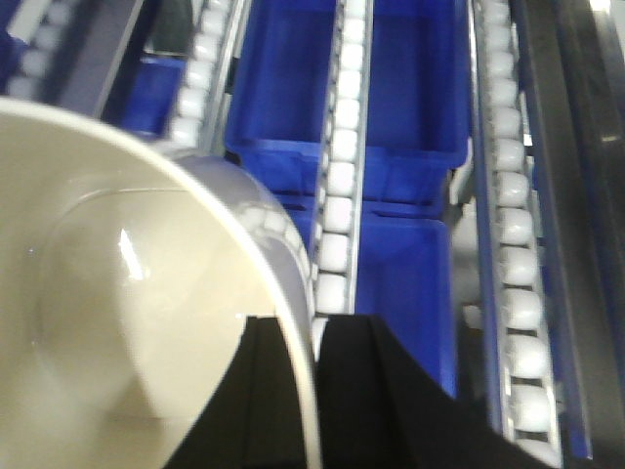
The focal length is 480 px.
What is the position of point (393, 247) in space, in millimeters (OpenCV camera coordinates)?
(143, 55, 877)

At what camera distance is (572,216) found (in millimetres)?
442

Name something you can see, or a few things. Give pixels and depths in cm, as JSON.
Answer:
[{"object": "white bin", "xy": [118, 294], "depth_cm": 17.5}]

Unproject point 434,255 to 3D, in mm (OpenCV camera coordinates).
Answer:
(199, 63, 806)

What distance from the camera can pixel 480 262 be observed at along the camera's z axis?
0.425m

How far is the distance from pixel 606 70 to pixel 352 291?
0.306 m

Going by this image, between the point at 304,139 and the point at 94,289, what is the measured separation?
2.339 ft

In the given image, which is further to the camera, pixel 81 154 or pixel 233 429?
pixel 81 154

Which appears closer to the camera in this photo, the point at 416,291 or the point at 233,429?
the point at 233,429

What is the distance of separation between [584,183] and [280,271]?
0.401 m

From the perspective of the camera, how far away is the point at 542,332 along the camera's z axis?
372 mm

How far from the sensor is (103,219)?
16.9cm

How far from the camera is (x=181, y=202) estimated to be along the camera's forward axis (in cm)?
16.5

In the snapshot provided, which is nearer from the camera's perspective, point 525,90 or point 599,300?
point 599,300

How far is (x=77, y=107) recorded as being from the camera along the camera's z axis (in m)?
0.429

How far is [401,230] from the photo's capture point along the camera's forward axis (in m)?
0.829

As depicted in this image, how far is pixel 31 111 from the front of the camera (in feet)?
0.321

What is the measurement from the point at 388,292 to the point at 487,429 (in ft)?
2.723
